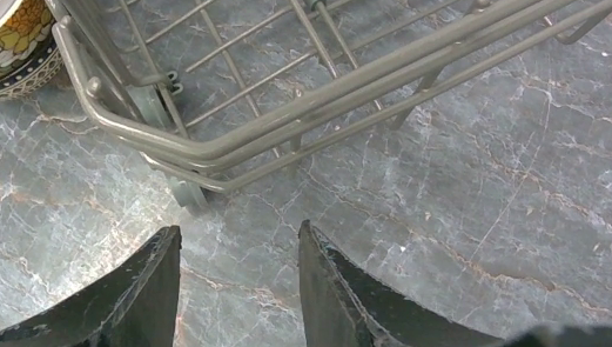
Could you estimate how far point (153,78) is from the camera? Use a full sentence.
Point (153,78) sits 0.272 m from the camera.
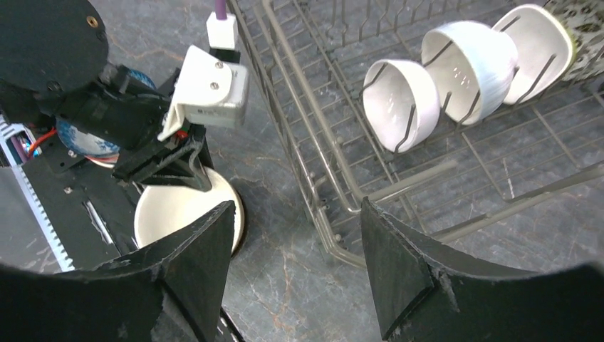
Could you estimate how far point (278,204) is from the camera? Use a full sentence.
Point (278,204) sits 0.408 m from the camera.
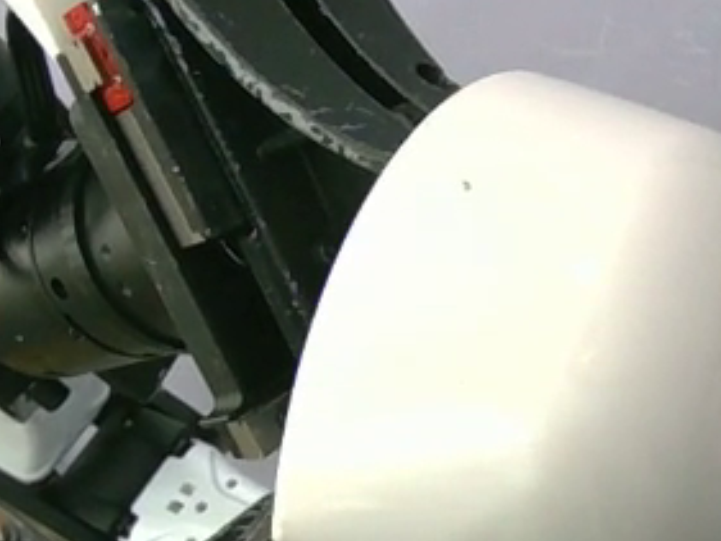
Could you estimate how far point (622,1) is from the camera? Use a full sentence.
Point (622,1) sits 0.667 m from the camera.
